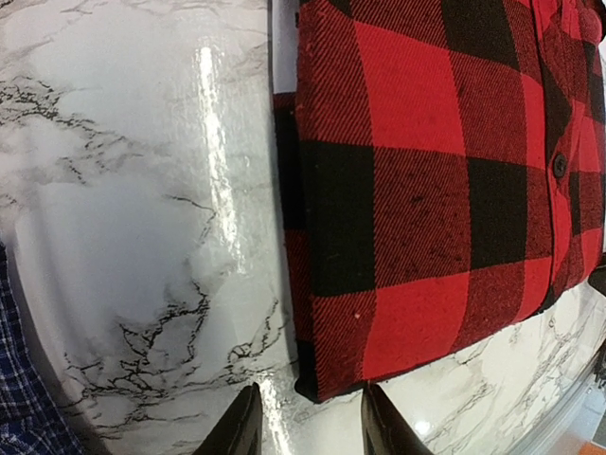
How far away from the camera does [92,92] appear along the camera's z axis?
0.243 ft

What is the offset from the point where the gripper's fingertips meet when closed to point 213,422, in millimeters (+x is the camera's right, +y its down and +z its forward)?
(-36, 17, 8)

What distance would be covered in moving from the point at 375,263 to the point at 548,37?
0.465ft

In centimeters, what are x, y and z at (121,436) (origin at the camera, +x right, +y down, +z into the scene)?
(-6.9, 7.5, 8.8)

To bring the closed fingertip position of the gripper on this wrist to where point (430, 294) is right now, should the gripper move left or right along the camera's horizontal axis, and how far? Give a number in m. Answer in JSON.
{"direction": "right", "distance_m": 0.038}

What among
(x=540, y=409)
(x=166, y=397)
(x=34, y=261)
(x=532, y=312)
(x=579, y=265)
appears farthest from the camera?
(x=540, y=409)

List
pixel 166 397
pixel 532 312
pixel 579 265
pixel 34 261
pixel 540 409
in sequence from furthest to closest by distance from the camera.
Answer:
1. pixel 540 409
2. pixel 579 265
3. pixel 532 312
4. pixel 166 397
5. pixel 34 261

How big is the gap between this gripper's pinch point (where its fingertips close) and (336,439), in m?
0.051

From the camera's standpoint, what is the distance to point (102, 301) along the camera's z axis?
83 millimetres

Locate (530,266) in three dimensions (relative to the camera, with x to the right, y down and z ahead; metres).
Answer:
(0.097, 0.014, 0.116)

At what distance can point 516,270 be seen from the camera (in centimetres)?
11.3

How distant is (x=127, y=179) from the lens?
0.082 meters

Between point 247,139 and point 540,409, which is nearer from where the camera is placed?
point 247,139

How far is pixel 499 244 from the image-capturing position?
0.107m

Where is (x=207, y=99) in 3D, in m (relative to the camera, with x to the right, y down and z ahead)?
(-0.031, -0.041, 0.088)

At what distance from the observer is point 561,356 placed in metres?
0.217

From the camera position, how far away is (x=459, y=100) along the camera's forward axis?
0.309 feet

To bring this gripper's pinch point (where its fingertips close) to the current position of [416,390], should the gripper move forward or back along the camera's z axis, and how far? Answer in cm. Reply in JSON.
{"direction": "forward", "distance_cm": 4.5}

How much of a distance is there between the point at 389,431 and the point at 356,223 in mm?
54

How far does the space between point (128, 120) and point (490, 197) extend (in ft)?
0.402

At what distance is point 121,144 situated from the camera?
0.080 meters

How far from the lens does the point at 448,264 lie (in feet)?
0.321

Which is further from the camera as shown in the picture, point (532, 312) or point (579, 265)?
point (579, 265)

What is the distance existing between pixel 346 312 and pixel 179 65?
0.089 m

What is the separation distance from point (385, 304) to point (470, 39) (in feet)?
0.328

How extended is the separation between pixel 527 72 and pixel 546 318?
0.178 m
